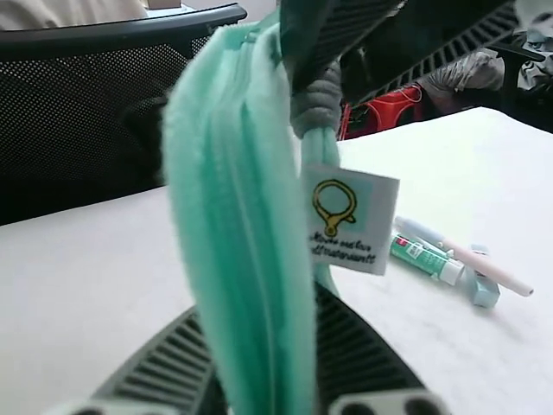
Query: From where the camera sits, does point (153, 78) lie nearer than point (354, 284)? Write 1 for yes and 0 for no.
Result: 0
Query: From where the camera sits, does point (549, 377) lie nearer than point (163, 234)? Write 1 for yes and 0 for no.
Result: 1
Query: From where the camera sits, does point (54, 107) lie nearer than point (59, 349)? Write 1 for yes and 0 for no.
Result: 0
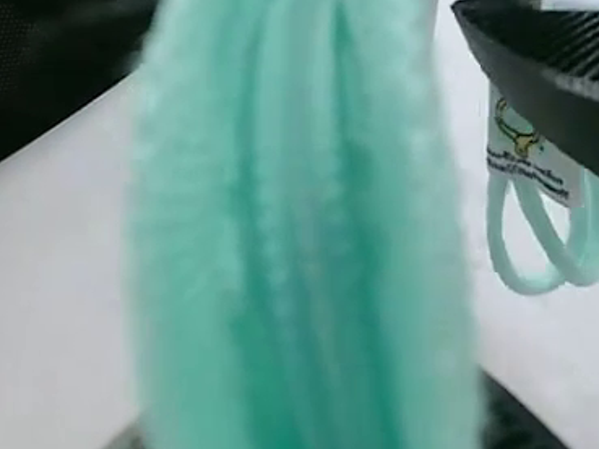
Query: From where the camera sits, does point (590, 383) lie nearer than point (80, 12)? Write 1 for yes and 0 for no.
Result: 1
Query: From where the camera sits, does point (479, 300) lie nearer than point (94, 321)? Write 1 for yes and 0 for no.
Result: 1
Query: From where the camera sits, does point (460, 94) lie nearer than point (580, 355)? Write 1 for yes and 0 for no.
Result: 0
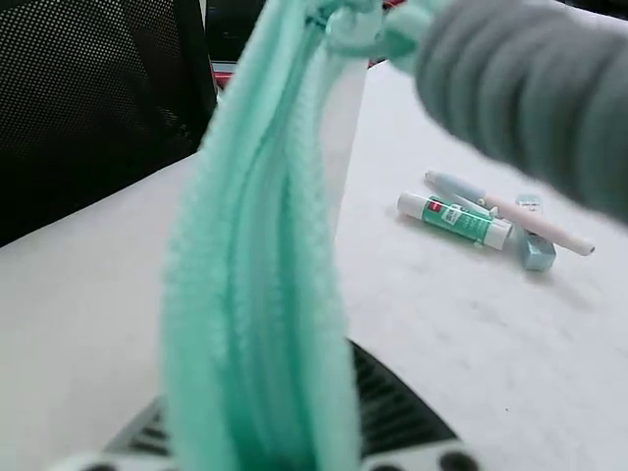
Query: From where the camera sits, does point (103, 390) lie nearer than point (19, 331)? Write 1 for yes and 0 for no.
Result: 1
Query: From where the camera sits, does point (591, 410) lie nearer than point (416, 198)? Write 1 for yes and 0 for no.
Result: 1
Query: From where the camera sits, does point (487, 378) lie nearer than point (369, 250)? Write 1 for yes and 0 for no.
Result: 1
